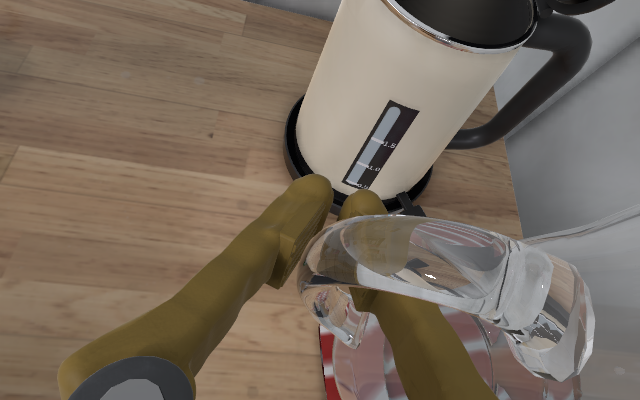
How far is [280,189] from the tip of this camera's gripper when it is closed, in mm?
231

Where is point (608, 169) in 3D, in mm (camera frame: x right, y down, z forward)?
(435, -46, 493)

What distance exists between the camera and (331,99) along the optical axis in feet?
0.874

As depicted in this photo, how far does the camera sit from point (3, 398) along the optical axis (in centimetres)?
24.7

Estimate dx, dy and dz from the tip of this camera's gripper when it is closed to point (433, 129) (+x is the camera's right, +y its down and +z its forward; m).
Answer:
(0.081, -0.058, 0.113)

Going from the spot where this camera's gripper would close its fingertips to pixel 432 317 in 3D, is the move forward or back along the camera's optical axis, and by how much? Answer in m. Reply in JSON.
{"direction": "back", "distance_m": 0.047}

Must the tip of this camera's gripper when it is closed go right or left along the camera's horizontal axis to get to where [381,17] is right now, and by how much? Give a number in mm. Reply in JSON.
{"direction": "right", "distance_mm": 32}

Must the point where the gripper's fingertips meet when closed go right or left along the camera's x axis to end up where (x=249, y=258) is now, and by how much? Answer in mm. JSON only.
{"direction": "left", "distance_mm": 24}

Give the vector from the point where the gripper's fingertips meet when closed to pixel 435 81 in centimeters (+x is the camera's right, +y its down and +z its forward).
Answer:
(6.8, -8.0, 7.3)

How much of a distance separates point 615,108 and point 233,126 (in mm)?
563

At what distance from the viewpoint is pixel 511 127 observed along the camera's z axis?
1.060ft

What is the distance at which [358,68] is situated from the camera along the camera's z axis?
0.750 ft

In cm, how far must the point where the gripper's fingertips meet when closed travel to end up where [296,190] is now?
2.4

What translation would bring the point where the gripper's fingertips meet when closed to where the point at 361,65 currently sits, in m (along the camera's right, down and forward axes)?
(0.023, -0.097, 0.090)

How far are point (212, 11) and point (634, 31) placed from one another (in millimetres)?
598

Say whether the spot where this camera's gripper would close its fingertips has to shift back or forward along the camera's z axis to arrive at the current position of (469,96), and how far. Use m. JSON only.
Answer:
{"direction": "forward", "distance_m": 0.090}

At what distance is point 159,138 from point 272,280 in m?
0.311

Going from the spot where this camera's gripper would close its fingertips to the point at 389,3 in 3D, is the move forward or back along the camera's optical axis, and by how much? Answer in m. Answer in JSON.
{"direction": "forward", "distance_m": 0.053}

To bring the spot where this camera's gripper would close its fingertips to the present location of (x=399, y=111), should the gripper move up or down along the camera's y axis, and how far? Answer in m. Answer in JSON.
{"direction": "up", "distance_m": 0.067}

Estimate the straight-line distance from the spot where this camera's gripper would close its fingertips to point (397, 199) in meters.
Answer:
0.249
